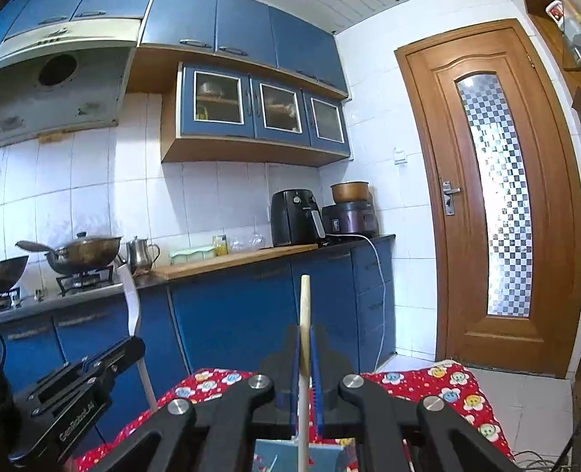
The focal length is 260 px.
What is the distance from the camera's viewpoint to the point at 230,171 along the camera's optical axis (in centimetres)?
141.7

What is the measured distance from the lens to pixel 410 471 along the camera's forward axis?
36 mm

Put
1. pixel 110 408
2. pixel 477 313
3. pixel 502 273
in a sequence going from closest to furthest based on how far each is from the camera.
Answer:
pixel 110 408, pixel 502 273, pixel 477 313

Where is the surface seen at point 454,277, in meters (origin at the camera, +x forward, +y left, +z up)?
(1.193, -0.881, -0.204)

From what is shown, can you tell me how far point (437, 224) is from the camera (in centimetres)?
124.9

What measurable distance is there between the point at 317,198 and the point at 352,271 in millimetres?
745

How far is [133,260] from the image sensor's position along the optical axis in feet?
3.21

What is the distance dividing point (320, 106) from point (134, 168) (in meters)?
1.12

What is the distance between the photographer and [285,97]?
1.31 m

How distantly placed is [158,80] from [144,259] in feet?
2.93

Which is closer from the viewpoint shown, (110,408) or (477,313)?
(110,408)

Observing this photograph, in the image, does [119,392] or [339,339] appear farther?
[339,339]

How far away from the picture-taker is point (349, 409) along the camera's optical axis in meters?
0.07

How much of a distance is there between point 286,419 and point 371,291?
137.1 cm

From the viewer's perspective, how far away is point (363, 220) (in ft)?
4.63

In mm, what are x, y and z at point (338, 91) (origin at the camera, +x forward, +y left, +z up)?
(1493, -294, 944)

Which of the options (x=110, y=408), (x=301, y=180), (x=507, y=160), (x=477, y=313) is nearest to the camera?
(x=110, y=408)

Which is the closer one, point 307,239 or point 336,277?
point 336,277

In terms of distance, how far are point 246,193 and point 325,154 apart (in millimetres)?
526

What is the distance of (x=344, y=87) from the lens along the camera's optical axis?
60.60 inches

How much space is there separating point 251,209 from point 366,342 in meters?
0.98

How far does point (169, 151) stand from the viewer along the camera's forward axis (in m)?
1.06

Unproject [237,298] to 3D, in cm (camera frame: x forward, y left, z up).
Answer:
(83.6, 17.6, -20.4)
